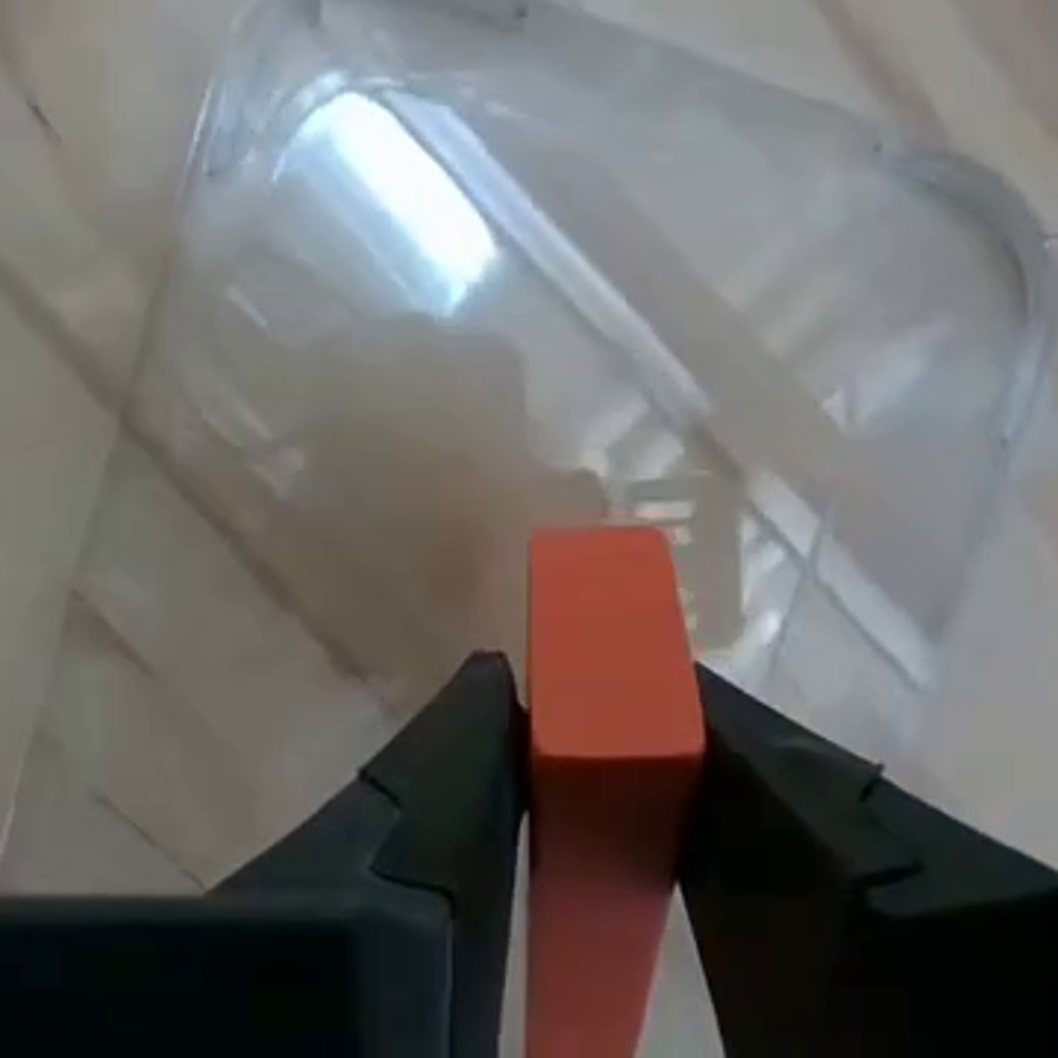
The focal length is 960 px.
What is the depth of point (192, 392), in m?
0.156
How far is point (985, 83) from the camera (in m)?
0.160
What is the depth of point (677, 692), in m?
0.090
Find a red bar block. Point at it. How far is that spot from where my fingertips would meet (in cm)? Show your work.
Where the fingertips would meet: pixel (591, 701), depth ≈ 10.9 cm
Red bar block: pixel (618, 736), depth ≈ 8.6 cm
Ahead = object depth − fingertip depth = 8.6 − 10.9 = -2.3 cm
Right of the fingertips ≈ 0.0 cm
Down from the fingertips ≈ -0.1 cm
Total distance = √(ahead² + right² + down²) = √((-2.3)² + 0.0² + (-0.1)²) = 2.3 cm
